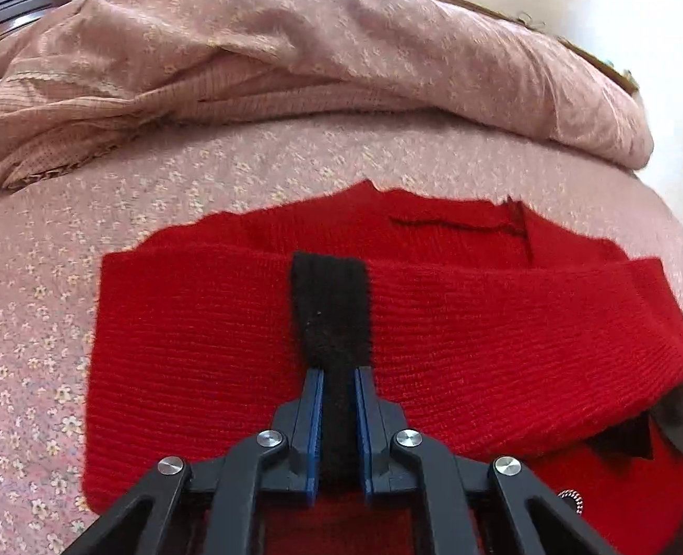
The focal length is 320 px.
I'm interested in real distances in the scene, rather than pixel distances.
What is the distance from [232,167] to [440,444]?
0.804 feet

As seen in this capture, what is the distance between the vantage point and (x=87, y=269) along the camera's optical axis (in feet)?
0.544

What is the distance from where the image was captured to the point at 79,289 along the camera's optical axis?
0.156 m

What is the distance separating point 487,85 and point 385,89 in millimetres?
144

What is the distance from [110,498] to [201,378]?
69 mm

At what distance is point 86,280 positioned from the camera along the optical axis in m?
0.161

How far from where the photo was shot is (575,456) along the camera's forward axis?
0.387ft

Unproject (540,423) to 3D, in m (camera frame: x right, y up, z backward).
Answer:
(0.087, -0.062, -0.109)

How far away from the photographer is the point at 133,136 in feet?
0.884

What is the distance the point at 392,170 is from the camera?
26.8 centimetres

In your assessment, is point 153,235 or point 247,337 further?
point 153,235

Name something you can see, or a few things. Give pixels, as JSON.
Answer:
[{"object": "bed", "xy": [53, 309]}]

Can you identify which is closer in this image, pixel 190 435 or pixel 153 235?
pixel 190 435

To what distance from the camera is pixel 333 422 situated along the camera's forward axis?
0.341ft

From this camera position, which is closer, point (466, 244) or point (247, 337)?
point (247, 337)

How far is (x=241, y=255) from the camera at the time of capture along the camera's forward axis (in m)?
0.154

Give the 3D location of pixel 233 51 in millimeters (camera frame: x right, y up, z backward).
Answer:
(-93, 198, -216)

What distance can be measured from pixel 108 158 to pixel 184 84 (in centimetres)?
10.7
